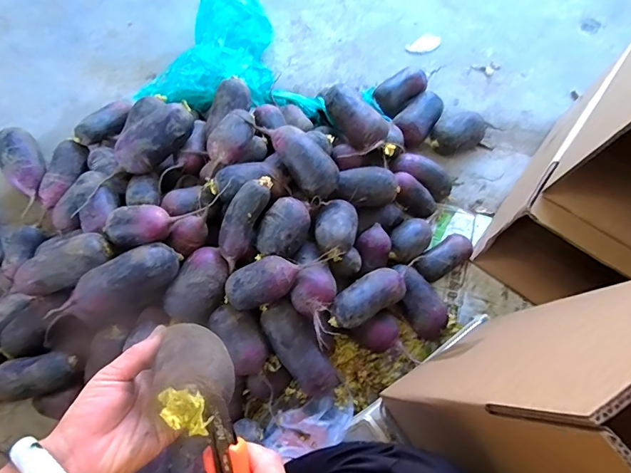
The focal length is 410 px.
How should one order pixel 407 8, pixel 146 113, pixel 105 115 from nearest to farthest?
pixel 146 113 → pixel 105 115 → pixel 407 8

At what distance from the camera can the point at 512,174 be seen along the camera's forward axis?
86.8cm

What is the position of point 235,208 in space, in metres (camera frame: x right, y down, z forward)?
(-0.120, -0.042, 0.601)

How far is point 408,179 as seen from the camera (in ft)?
2.434

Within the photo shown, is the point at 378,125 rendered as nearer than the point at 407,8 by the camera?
Yes

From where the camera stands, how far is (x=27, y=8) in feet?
3.135

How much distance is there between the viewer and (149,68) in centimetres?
92.5

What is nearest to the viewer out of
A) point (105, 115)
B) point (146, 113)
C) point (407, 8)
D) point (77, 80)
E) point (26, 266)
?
point (26, 266)

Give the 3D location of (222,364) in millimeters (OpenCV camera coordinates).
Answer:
(-63, 87, 274)

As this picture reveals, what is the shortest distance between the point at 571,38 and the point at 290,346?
97.8 cm

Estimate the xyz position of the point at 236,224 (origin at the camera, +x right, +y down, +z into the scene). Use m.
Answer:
(-0.119, -0.018, 0.601)

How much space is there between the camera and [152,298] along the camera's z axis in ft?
1.970

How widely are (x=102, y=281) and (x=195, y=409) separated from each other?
371 mm

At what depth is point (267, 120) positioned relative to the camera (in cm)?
72.4

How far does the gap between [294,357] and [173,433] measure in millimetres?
294

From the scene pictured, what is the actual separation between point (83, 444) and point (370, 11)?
1.024 m

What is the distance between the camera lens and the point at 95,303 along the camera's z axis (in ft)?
1.822

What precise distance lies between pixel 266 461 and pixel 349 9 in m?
1.004

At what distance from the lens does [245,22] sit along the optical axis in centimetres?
87.6

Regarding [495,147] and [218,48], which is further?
[495,147]

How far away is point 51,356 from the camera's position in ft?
1.879

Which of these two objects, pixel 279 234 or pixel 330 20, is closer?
pixel 279 234

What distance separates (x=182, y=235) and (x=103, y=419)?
0.355 meters
